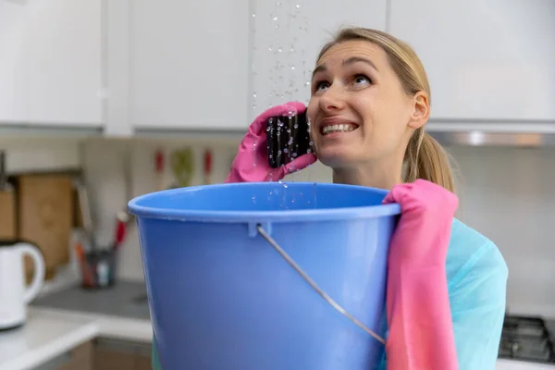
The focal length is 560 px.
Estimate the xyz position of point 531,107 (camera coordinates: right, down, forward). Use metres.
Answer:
(0.67, -0.20, 1.47)

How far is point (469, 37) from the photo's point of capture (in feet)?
4.87

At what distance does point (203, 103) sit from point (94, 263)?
0.81m

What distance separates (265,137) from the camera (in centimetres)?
95

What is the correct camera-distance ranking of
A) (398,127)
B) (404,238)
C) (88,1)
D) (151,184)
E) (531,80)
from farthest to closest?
(151,184)
(88,1)
(531,80)
(398,127)
(404,238)

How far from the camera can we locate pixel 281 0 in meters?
1.65

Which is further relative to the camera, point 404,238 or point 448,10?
point 448,10

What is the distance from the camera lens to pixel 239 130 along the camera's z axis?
5.62 feet

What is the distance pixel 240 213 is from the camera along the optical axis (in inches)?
17.6

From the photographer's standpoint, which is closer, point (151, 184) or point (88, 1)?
point (88, 1)

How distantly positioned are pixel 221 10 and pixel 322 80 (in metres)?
0.95

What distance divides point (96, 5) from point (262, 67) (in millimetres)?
628

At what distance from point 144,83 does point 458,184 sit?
107 centimetres

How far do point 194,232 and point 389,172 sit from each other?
446 mm

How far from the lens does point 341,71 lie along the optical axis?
2.69ft

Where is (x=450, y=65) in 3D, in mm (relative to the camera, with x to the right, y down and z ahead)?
(469, -324, 1502)

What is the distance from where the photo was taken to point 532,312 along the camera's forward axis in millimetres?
1812

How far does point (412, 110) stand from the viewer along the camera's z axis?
0.88 metres

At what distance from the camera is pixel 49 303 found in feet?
6.23

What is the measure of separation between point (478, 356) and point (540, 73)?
3.59 feet

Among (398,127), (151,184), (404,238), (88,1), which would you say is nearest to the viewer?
(404,238)

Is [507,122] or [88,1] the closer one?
[507,122]

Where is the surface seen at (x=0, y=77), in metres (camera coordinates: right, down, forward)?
(-0.74, -0.29, 1.49)
